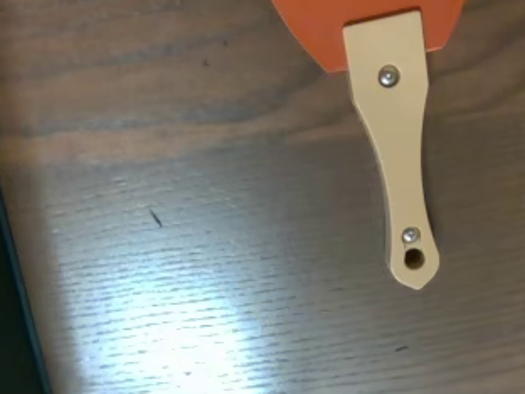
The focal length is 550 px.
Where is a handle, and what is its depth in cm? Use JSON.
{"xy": [382, 41], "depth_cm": 23.2}
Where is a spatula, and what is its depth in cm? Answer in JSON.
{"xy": [367, 9], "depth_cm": 22.9}
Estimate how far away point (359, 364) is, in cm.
30.8
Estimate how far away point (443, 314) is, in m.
0.298
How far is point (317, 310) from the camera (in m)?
0.296
